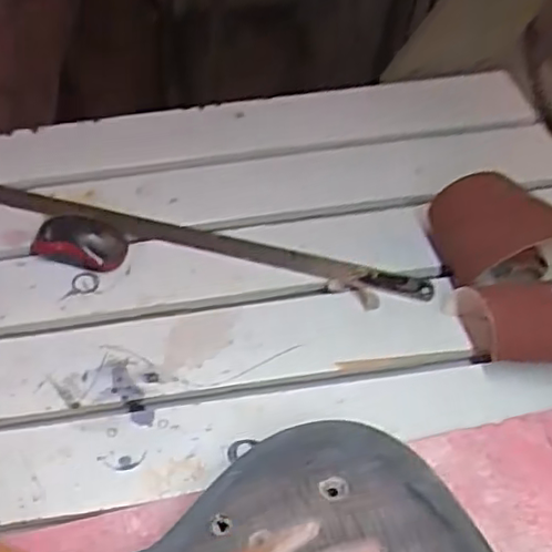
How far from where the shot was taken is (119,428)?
0.59m

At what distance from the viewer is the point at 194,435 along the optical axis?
1.947 ft

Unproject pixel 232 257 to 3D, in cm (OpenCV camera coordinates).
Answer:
(-4.8, -1.7, 73.2)

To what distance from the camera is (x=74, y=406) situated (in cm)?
59.7

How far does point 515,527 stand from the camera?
0.57 m

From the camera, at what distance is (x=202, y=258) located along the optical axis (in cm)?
72.9

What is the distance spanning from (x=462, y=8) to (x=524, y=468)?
582 mm

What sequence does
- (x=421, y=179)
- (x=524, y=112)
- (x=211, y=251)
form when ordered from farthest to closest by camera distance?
(x=524, y=112) → (x=421, y=179) → (x=211, y=251)

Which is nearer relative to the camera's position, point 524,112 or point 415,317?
point 415,317

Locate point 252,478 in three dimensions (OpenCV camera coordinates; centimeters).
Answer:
(-1.8, 15.7, 52.6)

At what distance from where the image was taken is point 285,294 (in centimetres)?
71.3

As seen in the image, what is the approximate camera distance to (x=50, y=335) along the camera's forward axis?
0.65m

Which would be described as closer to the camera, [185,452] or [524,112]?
[185,452]

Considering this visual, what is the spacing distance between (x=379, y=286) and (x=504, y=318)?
0.13m

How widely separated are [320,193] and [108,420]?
1.166 ft

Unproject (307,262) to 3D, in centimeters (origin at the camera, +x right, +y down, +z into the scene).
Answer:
(2.9, -1.1, 73.8)

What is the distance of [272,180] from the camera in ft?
2.66

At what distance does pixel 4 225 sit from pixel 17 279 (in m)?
0.08

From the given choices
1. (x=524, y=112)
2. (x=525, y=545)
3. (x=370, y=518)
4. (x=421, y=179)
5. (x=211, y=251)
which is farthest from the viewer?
(x=524, y=112)

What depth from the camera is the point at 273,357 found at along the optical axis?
2.152 feet

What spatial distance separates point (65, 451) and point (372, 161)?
19.06 inches

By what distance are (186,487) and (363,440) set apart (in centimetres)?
14.8
